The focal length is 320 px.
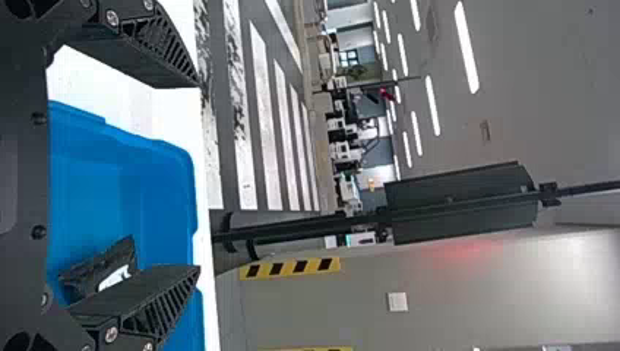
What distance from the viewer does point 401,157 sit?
8.64 m

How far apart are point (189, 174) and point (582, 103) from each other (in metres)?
2.92

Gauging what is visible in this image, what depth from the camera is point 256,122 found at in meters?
3.46

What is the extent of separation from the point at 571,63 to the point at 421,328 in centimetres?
228.9

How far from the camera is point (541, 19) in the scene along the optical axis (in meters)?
2.71

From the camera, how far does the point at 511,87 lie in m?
3.39

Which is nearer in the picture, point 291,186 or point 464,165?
point 291,186

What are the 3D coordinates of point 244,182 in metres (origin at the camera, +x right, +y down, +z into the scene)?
(-0.638, 0.073, 2.899)

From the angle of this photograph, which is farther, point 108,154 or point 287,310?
point 287,310

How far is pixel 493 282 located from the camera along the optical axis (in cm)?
215.5

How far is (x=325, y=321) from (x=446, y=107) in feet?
16.00

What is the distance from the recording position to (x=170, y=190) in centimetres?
46.2

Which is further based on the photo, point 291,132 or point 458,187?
point 291,132

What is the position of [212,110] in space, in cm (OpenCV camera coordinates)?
(-79.1, -49.3, 245.6)

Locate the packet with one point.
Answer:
(108,269)

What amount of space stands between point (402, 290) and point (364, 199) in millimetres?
6780

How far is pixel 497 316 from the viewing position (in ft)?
6.97

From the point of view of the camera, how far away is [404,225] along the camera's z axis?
5.408 feet
